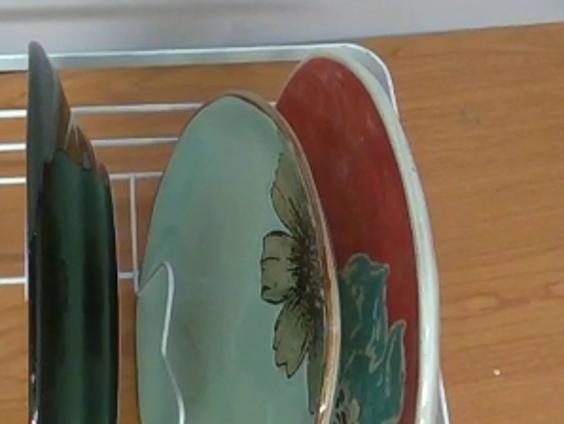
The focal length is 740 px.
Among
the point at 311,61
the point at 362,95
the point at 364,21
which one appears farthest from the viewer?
the point at 364,21

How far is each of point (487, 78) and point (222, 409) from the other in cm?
32.0

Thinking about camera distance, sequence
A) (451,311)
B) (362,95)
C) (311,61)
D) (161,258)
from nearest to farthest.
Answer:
1. (362,95)
2. (311,61)
3. (161,258)
4. (451,311)

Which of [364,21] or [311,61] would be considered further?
[364,21]

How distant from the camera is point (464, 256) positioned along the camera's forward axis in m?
0.465

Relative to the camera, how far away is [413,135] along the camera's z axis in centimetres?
49.7

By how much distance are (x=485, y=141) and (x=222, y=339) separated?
0.261m

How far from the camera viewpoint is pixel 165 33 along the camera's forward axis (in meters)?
0.483

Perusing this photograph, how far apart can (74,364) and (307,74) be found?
0.525 feet

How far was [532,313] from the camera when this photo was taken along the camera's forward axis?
45.7cm

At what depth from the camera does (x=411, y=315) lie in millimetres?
221

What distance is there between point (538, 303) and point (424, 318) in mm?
272

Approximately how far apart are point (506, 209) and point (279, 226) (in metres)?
0.234

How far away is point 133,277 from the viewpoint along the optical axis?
422 millimetres

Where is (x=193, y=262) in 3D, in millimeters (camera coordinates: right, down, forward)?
(-42, 24, 348)

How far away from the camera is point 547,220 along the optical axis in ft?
1.595

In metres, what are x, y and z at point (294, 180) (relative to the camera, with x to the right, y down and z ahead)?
(0.004, -0.011, 0.275)

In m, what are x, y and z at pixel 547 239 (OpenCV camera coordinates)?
(0.165, 0.018, 0.480)

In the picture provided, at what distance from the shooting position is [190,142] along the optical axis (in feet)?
1.160

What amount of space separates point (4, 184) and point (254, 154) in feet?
0.665

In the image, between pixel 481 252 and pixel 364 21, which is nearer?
pixel 481 252

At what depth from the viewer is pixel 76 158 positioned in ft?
0.781

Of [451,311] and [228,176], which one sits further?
[451,311]
